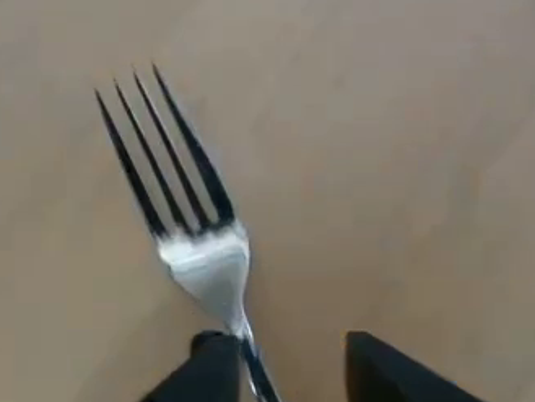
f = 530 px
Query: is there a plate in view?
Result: No, no plate visible.
Query: Aligning with the silver fork at (x=210, y=261). Lateral correction? Vertical correction? Roughly is fine.
Result: 15mm left, then 5mm up
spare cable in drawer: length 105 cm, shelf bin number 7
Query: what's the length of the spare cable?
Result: 105 cm
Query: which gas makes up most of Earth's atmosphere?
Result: Nitrogen makes up most of Earth's atmosphere.
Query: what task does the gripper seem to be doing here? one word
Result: Grasping
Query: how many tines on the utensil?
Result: It has four tines.
